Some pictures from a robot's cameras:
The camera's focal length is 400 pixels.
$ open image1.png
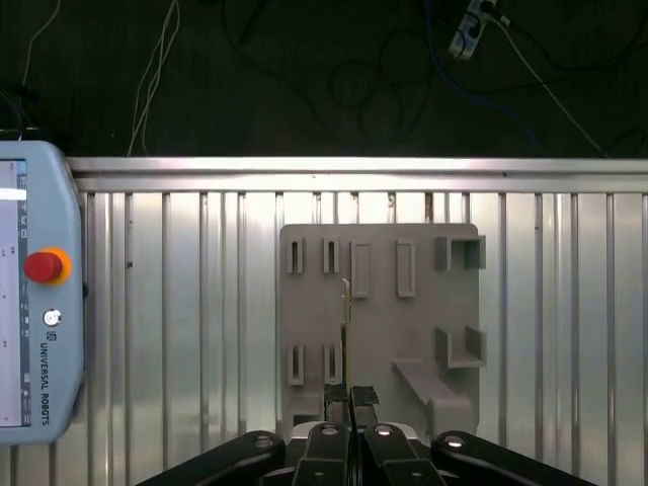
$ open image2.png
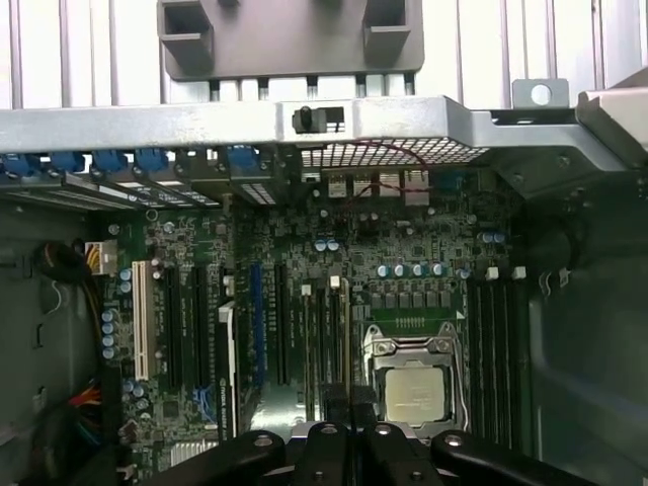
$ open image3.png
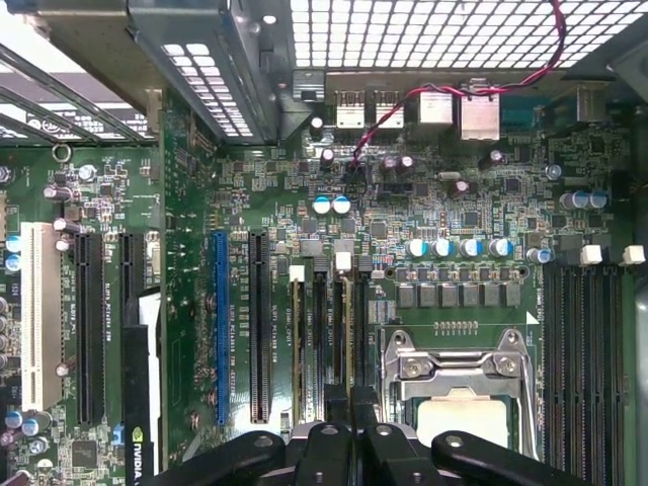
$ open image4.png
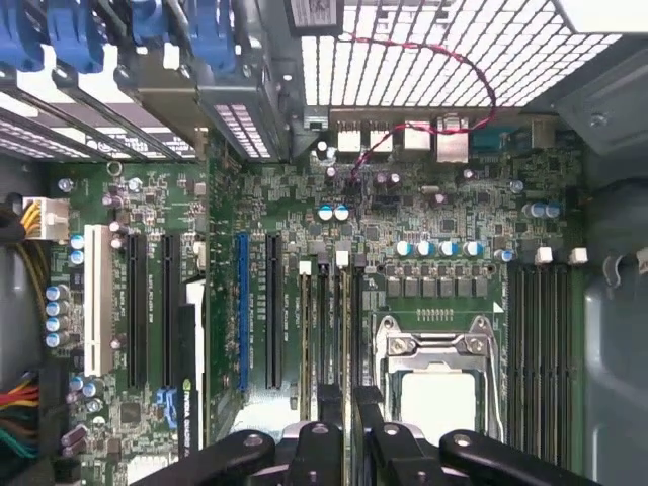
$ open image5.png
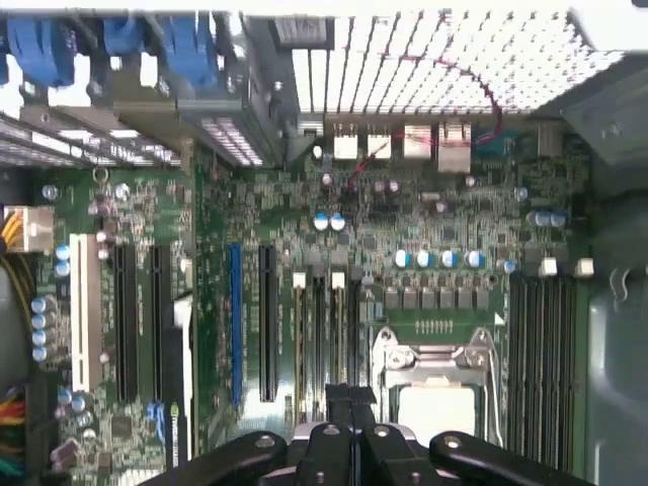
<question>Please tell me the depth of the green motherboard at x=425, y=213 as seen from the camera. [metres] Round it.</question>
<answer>Maybe 0.23 m.</answer>
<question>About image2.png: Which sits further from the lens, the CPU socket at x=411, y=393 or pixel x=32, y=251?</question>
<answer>The farther one is the CPU socket at x=411, y=393.</answer>
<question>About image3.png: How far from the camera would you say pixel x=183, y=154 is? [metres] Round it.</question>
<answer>Roughly 0.14 m.</answer>
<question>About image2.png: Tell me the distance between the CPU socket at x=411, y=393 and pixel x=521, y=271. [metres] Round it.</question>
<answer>roughly 0.12 m</answer>
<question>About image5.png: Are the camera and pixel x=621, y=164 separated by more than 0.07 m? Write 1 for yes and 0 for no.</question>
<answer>1</answer>
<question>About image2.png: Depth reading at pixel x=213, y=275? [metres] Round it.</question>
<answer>Its depth is about 0.30 m.</answer>
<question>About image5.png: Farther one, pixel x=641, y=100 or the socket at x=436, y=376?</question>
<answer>The socket at x=436, y=376 is deeper.</answer>
